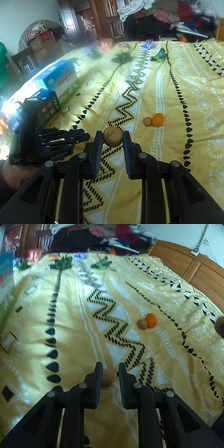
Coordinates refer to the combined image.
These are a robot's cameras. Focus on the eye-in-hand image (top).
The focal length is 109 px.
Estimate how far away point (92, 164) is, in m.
0.069
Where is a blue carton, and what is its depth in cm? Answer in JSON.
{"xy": [60, 79], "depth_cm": 37.3}
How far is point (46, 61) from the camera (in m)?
1.445
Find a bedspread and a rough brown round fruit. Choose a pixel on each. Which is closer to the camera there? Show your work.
Bedspread: at (201, 120), depth ~ 23.1 cm
Rough brown round fruit: at (113, 137), depth ~ 10.3 cm
Depths: 10.3 < 23.1
Closer to the camera: rough brown round fruit
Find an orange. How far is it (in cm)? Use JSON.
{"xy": [158, 119], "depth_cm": 26.6}
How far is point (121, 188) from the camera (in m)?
0.166
